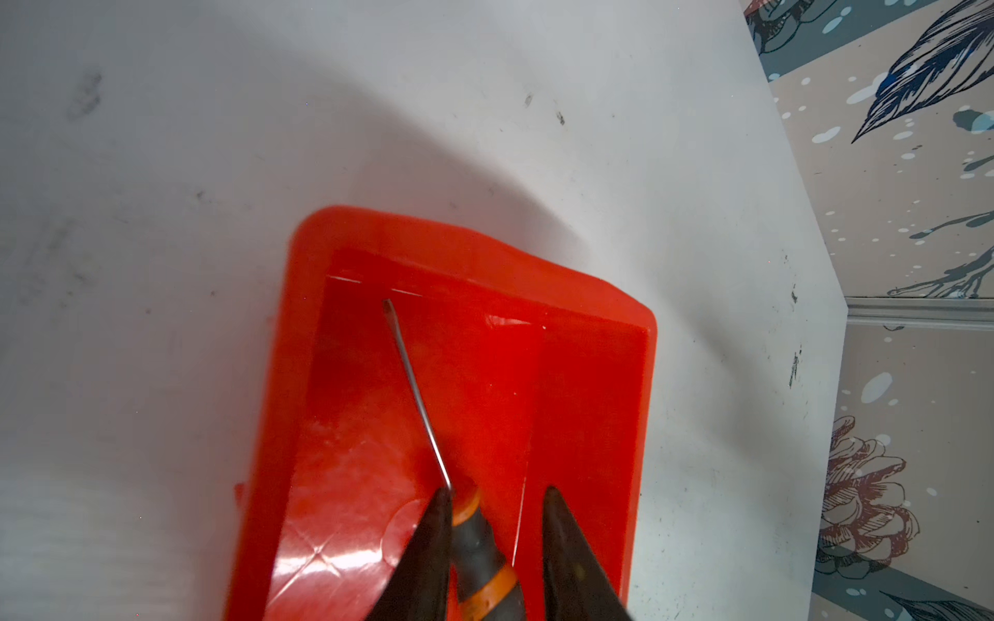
For the tool tip to get to the screwdriver at (488, 587), move it 0 centimeters to the left, 6 centimeters down and 1 centimeter forward.
